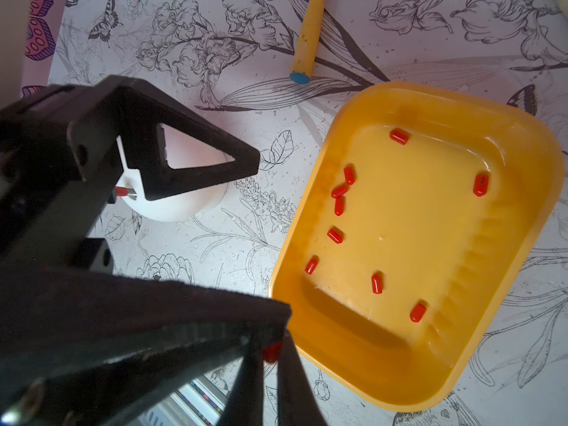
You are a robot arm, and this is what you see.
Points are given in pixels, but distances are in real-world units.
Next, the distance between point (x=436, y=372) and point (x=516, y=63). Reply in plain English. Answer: The vector from point (x=436, y=372) to point (x=516, y=63) has a length of 26.9 centimetres.
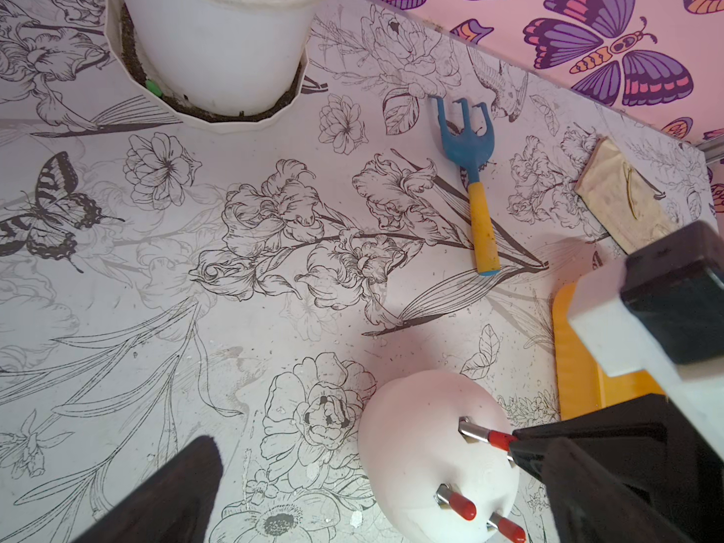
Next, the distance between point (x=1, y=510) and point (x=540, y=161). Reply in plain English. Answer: The vector from point (x=1, y=510) to point (x=540, y=161) has a length of 60.7 centimetres.
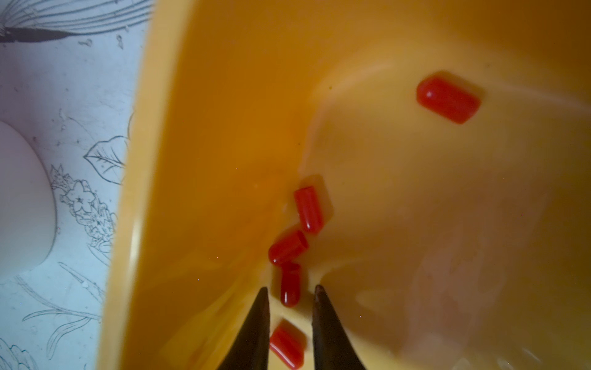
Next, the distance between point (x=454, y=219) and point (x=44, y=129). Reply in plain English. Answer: The vector from point (x=454, y=219) to point (x=44, y=129) has a length of 22.1 centimetres.
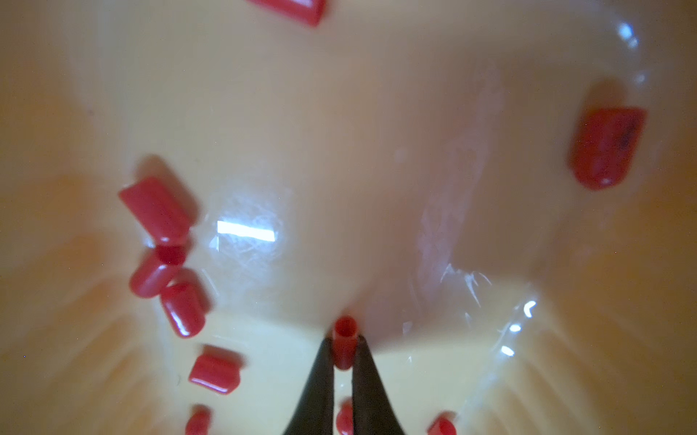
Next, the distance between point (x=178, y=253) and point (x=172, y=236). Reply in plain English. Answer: The vector from point (x=178, y=253) to point (x=172, y=236) has a length of 0.9 centimetres.
